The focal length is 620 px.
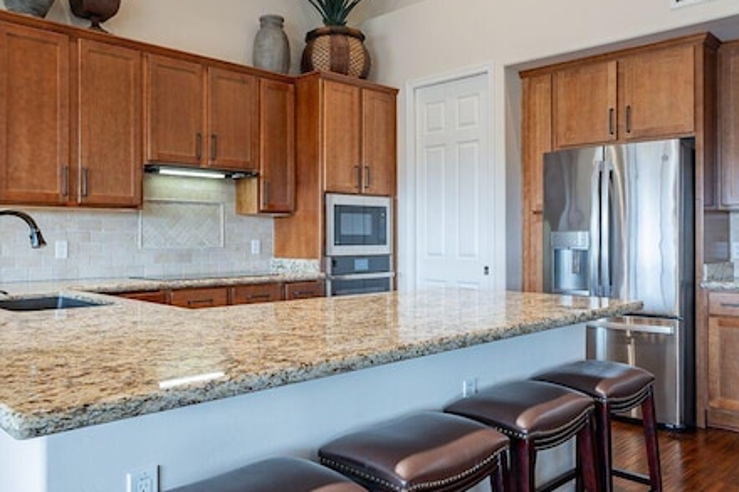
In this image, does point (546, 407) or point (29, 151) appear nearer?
point (546, 407)

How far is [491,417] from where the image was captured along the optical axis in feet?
6.10

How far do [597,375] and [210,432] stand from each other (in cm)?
150

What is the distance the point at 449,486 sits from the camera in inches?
59.3

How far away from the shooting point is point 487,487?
2273 millimetres

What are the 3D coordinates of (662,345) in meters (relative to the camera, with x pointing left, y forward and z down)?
(-1.81, 3.93, 0.61)

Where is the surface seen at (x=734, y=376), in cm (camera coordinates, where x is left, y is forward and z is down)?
(-217, 380, 78)

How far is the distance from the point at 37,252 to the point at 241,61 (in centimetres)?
211

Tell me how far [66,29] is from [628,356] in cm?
400

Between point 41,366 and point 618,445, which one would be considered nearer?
point 41,366

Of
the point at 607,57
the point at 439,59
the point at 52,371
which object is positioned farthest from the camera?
the point at 439,59

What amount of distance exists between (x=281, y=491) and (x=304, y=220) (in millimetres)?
3679

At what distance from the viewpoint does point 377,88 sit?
5.12 meters

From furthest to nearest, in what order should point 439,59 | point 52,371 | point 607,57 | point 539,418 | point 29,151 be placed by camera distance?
point 439,59, point 607,57, point 29,151, point 539,418, point 52,371

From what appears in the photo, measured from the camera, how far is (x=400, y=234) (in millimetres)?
5312

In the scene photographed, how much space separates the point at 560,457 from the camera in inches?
104

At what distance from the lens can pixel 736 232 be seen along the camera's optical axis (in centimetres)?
426

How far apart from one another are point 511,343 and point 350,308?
641 millimetres

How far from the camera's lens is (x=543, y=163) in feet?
14.9

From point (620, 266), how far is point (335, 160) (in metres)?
2.16

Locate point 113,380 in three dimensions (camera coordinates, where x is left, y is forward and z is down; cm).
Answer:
(47, 114, 25)

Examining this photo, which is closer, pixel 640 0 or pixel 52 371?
pixel 52 371

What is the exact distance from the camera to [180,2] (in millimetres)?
4481
